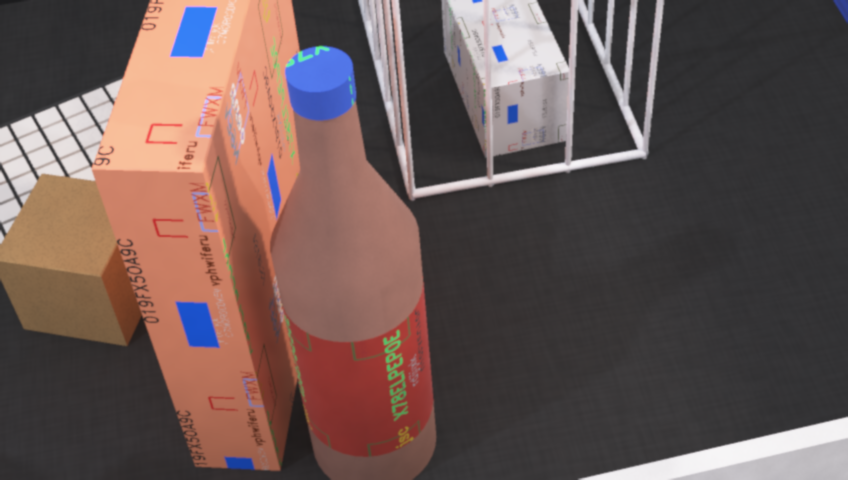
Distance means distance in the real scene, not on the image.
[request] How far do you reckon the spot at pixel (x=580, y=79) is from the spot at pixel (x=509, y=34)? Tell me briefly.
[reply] About 92mm.
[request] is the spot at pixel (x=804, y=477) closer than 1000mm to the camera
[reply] yes
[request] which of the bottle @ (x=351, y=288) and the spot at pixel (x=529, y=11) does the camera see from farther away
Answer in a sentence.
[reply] My answer is the spot at pixel (x=529, y=11).
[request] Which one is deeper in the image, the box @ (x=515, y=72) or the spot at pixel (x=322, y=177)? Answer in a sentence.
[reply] The farther one is the box @ (x=515, y=72).
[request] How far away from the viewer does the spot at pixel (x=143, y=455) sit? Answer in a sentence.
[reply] I'd estimate 810mm.
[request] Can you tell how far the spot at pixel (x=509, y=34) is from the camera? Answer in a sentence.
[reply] The depth is 944mm.
